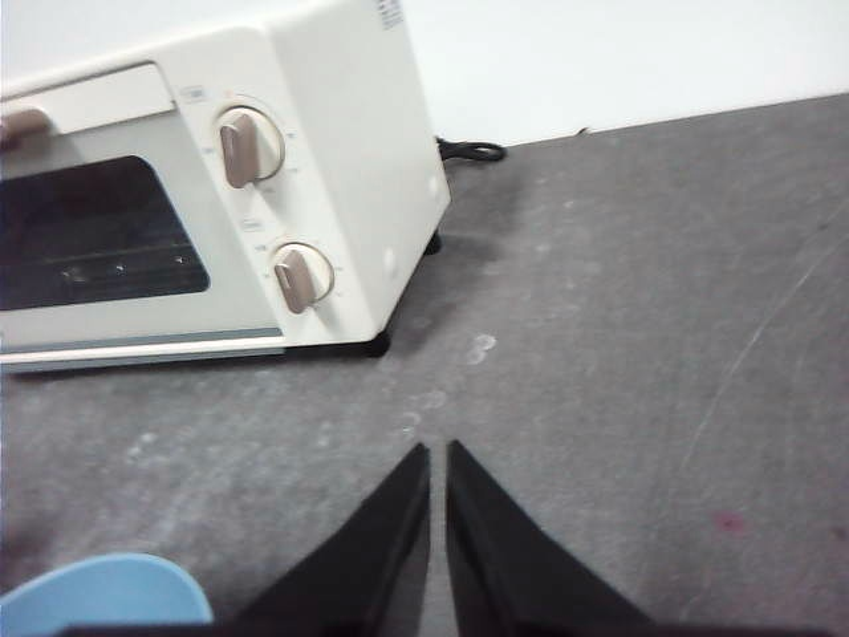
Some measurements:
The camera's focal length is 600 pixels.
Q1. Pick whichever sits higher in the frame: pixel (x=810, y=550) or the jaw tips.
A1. the jaw tips

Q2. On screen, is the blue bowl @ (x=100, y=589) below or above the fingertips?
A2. below

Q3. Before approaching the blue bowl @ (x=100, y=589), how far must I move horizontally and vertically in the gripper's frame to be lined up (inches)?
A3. 4.9 inches left / 4.0 inches down

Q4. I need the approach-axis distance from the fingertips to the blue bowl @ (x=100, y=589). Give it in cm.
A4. approx. 6.5 centimetres

